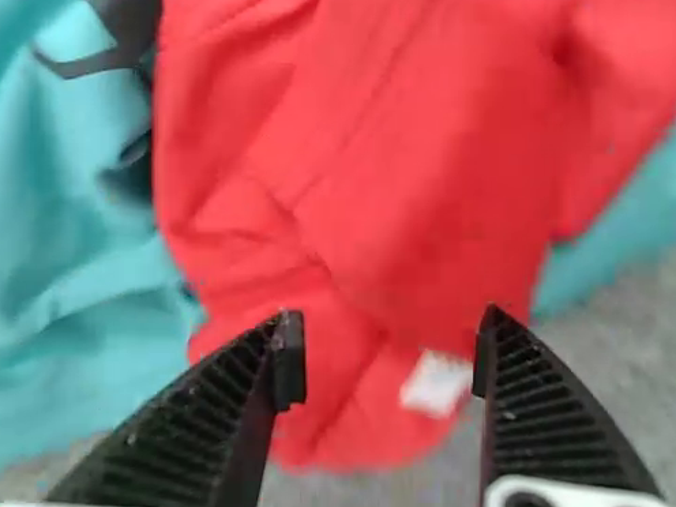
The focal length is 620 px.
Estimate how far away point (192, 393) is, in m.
0.10
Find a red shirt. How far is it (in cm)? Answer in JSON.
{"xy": [393, 96], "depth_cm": 12.4}
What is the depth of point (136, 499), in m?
0.08
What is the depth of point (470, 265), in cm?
13.7
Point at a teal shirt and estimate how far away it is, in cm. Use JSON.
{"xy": [14, 165], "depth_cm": 14.4}
